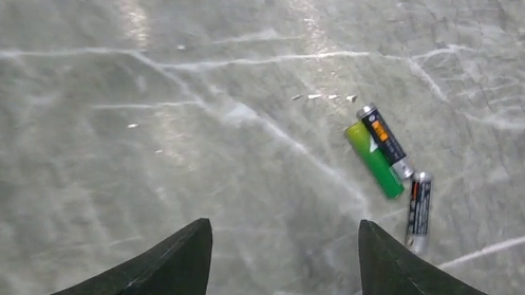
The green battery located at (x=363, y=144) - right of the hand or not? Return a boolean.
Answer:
True
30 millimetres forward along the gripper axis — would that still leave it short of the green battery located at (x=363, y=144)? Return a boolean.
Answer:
True
